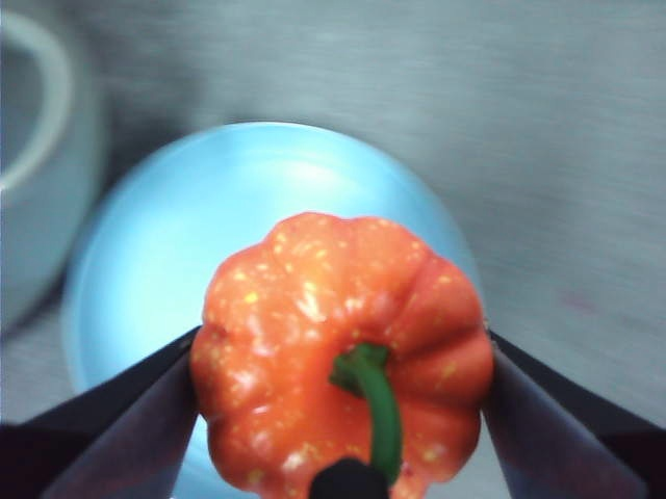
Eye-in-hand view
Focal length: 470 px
1. Any idea how far the point at (318, 463) is from the pumpkin at (343, 359)?
0.021 meters
2. Where in the image can you see a blue plate?
(157, 261)
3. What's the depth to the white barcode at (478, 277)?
I can't answer that: there isn't a white barcode in the photo.
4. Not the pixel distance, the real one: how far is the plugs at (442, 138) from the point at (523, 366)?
I can't spot any plugs.
5. Compare the depth of the point at (270, 303) and the point at (540, 42). Which is farther?
the point at (540, 42)
6. How far away does the point at (160, 398) sit from the point where this was shot?
0.098 meters
